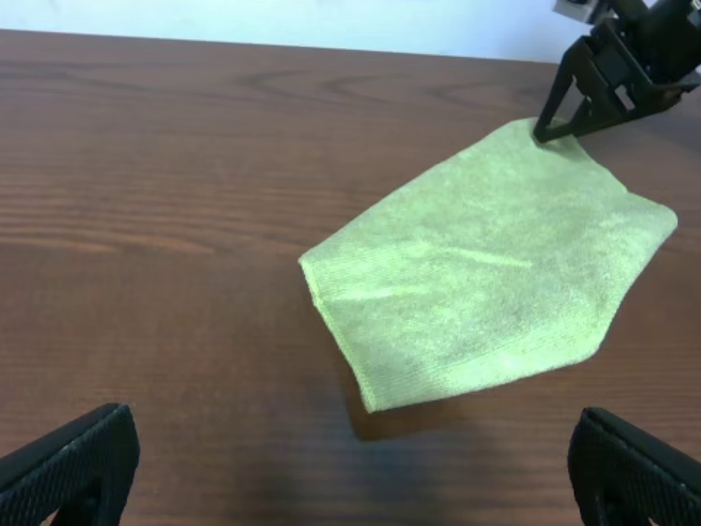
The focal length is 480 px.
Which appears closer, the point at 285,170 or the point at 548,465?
the point at 548,465

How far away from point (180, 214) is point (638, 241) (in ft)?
1.12

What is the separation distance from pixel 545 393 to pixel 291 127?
309mm

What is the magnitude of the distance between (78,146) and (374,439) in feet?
1.09

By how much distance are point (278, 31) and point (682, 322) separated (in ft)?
1.70

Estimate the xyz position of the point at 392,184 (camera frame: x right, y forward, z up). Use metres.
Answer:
(0.034, 0.388, 0.064)

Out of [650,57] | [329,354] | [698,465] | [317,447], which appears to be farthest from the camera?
[650,57]

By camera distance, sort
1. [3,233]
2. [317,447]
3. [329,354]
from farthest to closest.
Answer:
[3,233] → [329,354] → [317,447]

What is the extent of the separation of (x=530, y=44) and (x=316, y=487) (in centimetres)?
61.0

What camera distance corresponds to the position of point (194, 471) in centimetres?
21.6

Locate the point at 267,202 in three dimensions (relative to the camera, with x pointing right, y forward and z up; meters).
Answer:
(-0.062, 0.358, 0.046)

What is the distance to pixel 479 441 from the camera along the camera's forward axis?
0.24 m

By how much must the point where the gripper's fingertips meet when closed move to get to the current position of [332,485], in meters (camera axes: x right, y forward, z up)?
(-0.007, 0.122, -0.069)

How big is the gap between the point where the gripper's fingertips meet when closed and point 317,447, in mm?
146

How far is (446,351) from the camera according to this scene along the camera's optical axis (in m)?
0.27

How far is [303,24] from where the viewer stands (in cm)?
57.2

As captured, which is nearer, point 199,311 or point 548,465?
point 548,465

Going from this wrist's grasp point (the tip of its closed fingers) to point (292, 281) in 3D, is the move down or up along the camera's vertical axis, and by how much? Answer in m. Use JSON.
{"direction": "up", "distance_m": 0.022}

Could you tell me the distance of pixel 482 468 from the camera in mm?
230

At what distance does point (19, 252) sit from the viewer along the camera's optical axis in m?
0.30

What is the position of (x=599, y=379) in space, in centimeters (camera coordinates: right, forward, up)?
(14.4, 27.4, -6.7)

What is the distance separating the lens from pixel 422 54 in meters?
0.59

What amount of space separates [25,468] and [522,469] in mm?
223

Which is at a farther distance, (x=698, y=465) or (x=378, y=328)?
(x=378, y=328)

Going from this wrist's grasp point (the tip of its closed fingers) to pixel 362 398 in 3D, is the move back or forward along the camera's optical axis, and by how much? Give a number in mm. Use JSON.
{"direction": "forward", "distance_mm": 155}

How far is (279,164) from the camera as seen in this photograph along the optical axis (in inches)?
15.49

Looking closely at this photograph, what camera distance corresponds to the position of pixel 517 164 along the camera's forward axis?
41.0cm
